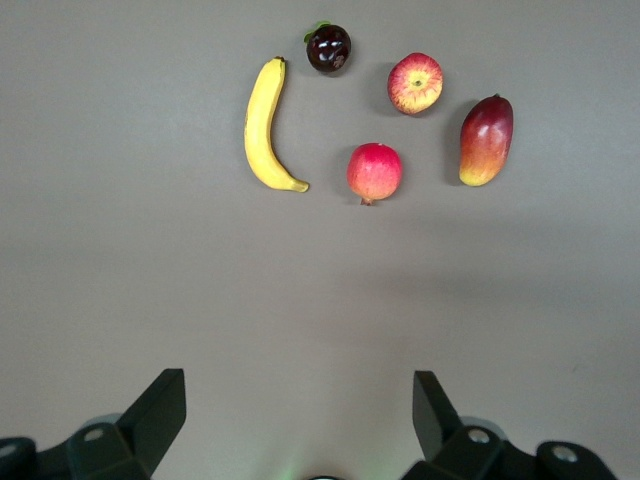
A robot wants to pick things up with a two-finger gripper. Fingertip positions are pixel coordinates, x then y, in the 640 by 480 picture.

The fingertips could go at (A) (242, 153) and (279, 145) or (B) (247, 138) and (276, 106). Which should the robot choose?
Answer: A

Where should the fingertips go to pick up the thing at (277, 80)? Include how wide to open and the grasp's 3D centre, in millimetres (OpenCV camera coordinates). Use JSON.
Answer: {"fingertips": [[241, 135], [279, 129]], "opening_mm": 60, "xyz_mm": [-94, -167, 578]}

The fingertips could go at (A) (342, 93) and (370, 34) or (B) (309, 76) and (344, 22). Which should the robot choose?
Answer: B

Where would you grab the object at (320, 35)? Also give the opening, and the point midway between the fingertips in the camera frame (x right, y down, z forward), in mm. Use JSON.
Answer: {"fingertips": [[300, 56], [357, 42]], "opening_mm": 81, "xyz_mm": [8, -273, 540]}

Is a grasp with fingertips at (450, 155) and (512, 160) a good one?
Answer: Yes

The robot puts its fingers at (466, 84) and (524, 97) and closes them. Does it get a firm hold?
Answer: No

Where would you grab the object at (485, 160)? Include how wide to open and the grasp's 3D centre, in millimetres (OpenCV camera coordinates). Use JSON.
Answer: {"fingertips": [[452, 142], [514, 141]], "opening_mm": 85, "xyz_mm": [225, -144, 542]}

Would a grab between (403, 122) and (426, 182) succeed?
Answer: No

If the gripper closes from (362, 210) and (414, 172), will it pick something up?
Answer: No

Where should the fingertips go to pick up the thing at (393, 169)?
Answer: [[353, 146], [391, 197]]

